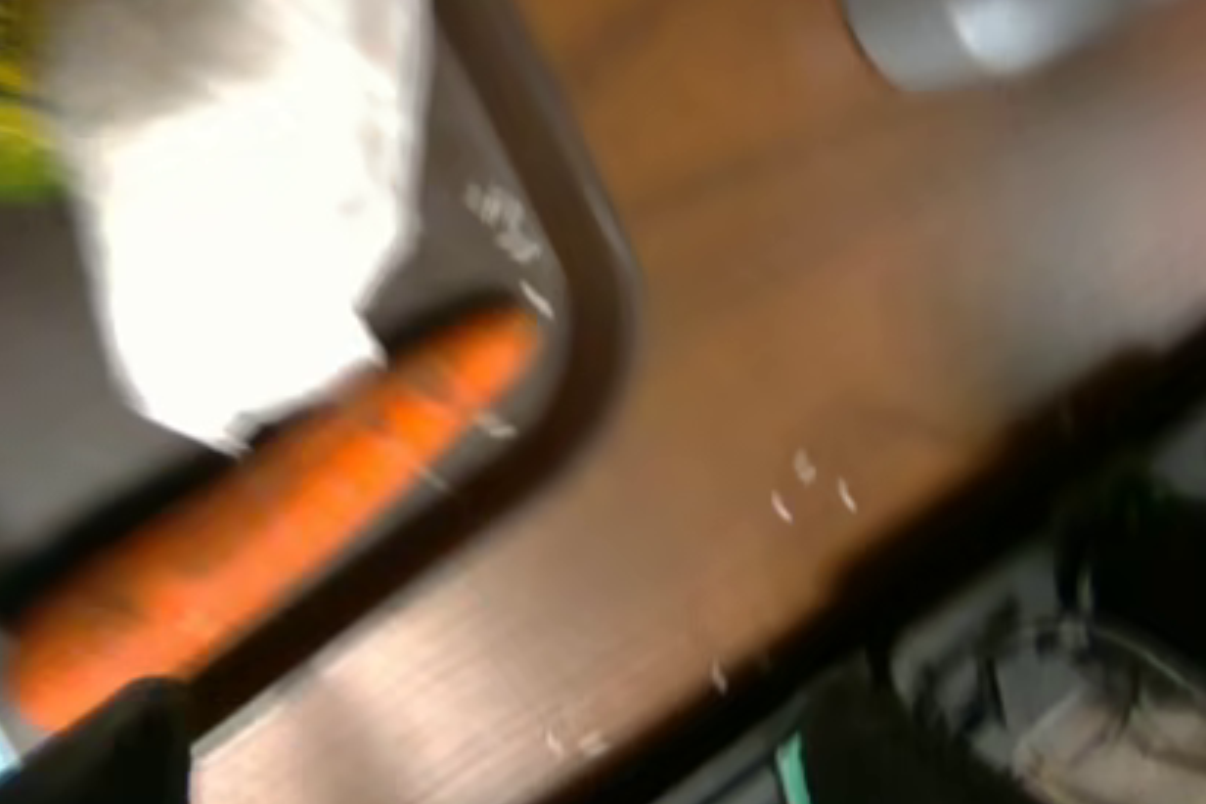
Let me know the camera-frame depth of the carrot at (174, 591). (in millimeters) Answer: About 204mm
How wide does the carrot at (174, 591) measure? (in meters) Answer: About 0.029m
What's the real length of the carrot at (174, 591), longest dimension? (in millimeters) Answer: About 138mm
